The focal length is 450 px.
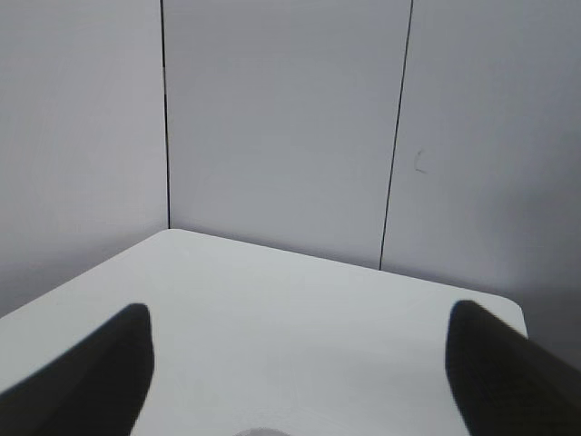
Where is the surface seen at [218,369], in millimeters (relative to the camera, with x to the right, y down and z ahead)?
(-68, 157, 425)

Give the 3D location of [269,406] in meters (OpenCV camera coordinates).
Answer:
(-0.018, 0.173, 0.384)

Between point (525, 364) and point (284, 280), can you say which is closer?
point (525, 364)

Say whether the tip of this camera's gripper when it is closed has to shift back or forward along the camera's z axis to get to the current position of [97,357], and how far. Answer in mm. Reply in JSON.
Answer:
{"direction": "back", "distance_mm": 30}

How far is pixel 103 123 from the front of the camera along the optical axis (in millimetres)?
619

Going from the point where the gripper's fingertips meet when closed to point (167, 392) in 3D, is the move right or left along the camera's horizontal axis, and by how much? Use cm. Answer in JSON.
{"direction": "left", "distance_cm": 11.0}

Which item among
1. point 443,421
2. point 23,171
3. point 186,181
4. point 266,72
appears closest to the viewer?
point 443,421

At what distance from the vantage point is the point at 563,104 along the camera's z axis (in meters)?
0.504

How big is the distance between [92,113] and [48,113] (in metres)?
0.062

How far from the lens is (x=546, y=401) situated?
7.7cm

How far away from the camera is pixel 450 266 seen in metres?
0.602

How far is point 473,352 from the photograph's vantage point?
0.104 meters

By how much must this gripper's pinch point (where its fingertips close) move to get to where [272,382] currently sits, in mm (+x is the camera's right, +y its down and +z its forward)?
(-19, 129, 290)

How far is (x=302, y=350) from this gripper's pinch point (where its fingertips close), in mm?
357

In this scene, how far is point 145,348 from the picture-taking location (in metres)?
0.113

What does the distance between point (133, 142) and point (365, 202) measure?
35.4 centimetres

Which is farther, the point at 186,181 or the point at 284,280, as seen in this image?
the point at 186,181

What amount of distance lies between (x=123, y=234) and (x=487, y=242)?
52.2 cm

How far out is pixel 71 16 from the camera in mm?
548

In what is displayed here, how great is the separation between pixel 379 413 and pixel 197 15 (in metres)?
0.551

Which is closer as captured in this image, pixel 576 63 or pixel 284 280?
pixel 576 63

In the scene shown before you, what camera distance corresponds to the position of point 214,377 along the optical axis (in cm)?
41.4

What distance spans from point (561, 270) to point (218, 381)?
16.93 inches

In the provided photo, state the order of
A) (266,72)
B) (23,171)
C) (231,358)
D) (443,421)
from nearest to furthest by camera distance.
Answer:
(443,421), (231,358), (23,171), (266,72)

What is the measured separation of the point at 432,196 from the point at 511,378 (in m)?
0.518

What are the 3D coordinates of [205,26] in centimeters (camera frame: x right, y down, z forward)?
(-12.0, -24.9, 63.5)

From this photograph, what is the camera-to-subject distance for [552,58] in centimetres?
49.6
